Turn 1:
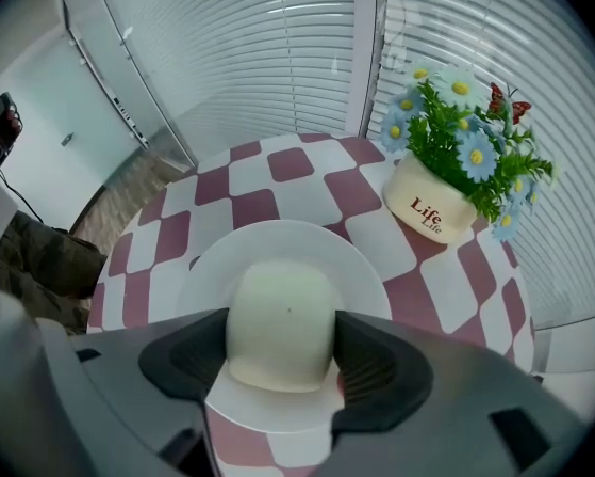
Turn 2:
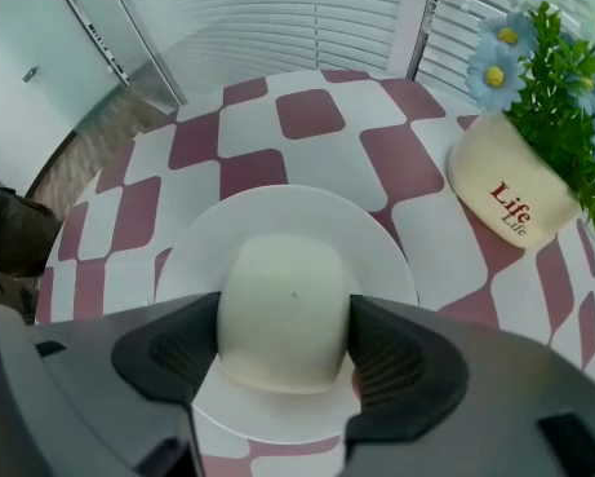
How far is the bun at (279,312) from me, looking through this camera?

Its depth is about 88mm.

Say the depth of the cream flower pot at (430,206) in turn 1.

Somewhere near 146mm.

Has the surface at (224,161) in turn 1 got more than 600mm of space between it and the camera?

no

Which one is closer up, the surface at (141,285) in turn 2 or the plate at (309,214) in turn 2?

The plate at (309,214) in turn 2 is nearer.

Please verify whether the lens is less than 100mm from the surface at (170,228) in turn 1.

no

